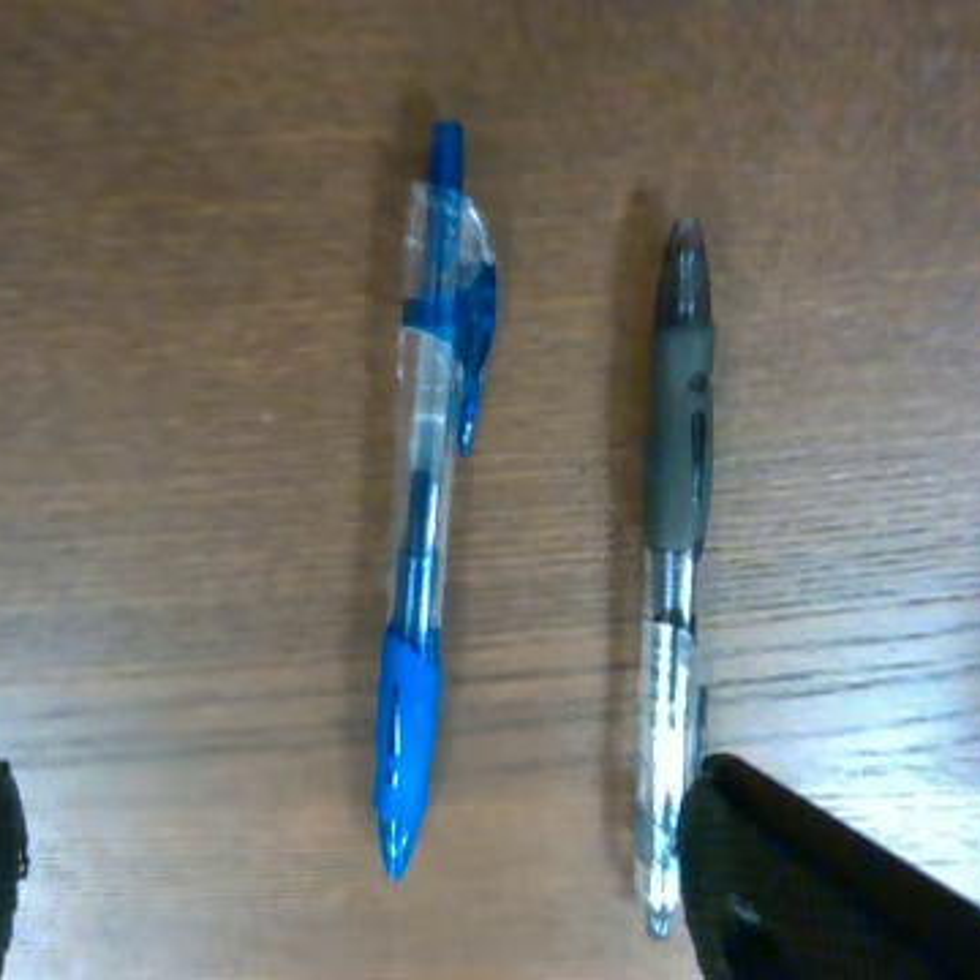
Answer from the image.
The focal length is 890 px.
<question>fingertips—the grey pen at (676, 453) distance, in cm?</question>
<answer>9 cm</answer>
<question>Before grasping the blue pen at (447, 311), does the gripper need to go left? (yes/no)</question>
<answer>no</answer>
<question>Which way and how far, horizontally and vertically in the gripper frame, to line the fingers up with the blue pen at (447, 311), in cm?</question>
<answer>right: 1 cm, up: 3 cm</answer>
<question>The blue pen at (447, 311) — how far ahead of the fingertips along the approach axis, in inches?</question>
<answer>3 in</answer>
